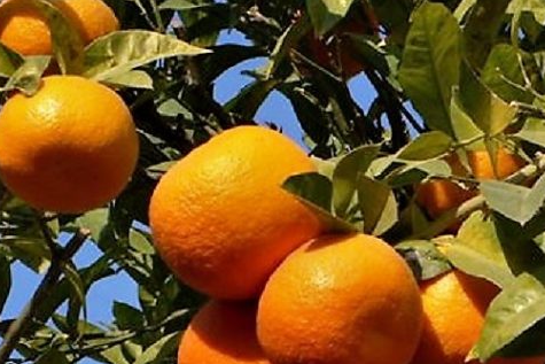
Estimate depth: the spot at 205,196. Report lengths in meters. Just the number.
1.051

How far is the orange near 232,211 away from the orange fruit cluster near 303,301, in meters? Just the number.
0.062

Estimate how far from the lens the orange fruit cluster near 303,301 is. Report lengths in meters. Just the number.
1.016

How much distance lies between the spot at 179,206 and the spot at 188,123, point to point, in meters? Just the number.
0.432

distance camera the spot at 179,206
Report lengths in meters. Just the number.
1.062

